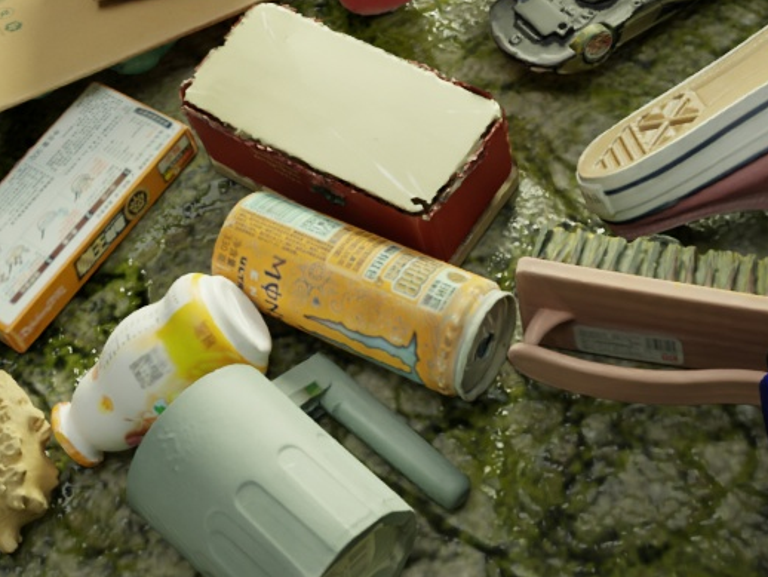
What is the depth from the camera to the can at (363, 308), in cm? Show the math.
Edges: (217, 235), (506, 352)
True span parallel to the image plane ≈ 15.2 cm
Span in pixels = √((506 − 217)² + (352 − 235)²) = 312 px
Focal length ≈ 1360 px
Distance from the camera = focal length × true span ÷ span in pixels = 1360 × 15.2 ÷ 312 = 66.3 cm
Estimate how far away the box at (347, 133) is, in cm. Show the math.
Edges: (198, 66), (509, 197)
True span parallel to the image plane ≈ 17.8 cm
Span in pixels = √((509 − 198)² + (197 − 66)²) = 337 px
Distance from the camera = focal length × true span ÷ span in pixels = 1360 × 17.8 ÷ 337 = 71.8 cm
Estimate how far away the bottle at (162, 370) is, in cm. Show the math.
Edges: (51, 428), (255, 306)
True span parallel to the image plane ≈ 11.5 cm
Span in pixels = √((255 − 51)² + (428 − 306)²) = 238 px
Distance from the camera = focal length × true span ÷ span in pixels = 1360 × 11.5 ÷ 238 = 65.7 cm
